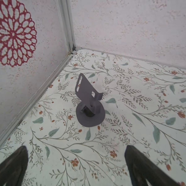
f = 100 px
lateral delta fingertips to the purple stand @ column 88, row 103
(A) left by 26 mm
(B) right by 26 mm
(B) right by 26 mm
The purple stand @ column 88, row 103: still ahead of the fingertips after they advance 60 mm in the direction they face?
(A) No
(B) Yes
(B) Yes
